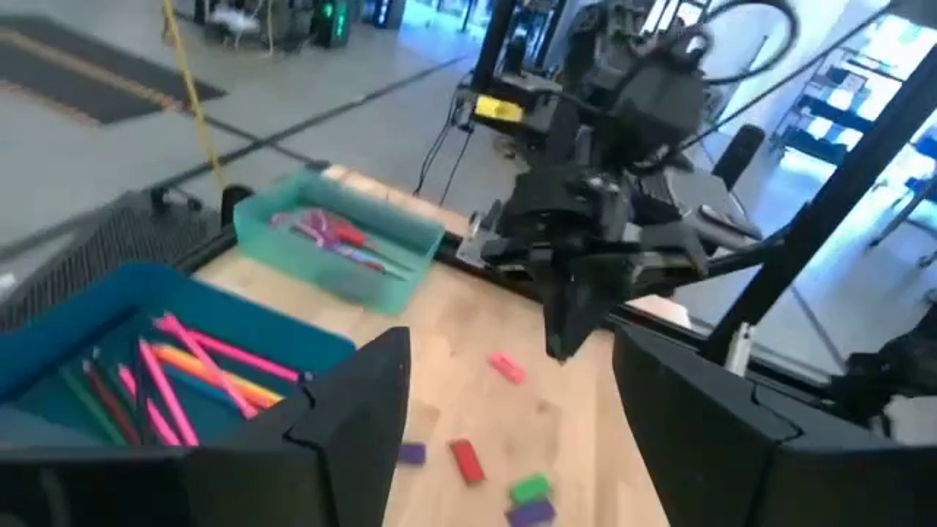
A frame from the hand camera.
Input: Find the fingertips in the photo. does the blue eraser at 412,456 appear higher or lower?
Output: In the photo, the blue eraser at 412,456 appears lower than the fingertips.
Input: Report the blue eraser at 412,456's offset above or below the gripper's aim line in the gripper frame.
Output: Move the gripper 0.283 metres down.
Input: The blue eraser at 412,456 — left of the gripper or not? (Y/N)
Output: Y.
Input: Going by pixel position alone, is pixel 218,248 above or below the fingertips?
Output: In the picture, pixel 218,248 is above the fingertips.
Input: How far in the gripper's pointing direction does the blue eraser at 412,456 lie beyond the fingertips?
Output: 0.284 metres in the pointing direction.
